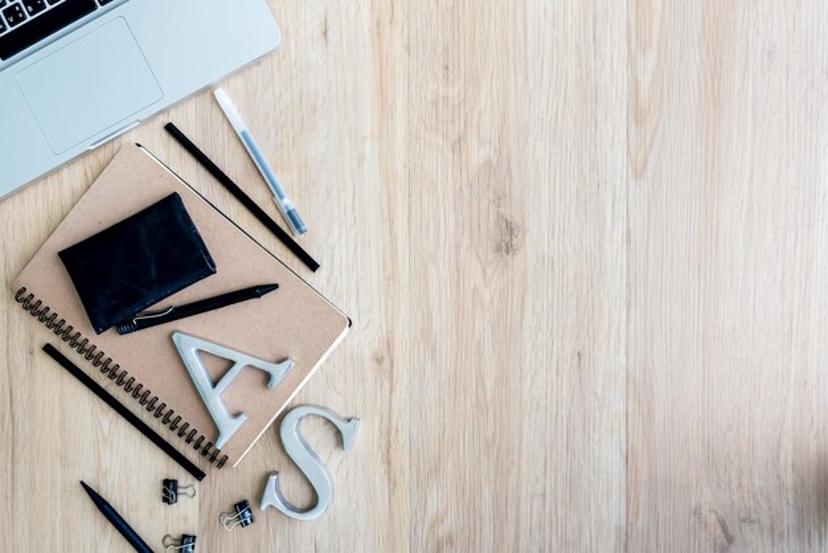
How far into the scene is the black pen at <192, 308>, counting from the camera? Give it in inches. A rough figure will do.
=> 40 inches.
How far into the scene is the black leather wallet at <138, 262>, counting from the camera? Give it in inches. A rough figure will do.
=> 40 inches.
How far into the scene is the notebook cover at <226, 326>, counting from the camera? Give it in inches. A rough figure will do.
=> 40 inches.
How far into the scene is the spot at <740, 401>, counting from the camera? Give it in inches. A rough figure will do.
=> 41 inches.
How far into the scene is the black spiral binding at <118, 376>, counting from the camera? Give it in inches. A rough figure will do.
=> 41 inches.
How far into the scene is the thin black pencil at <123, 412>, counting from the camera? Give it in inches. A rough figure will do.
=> 41 inches.
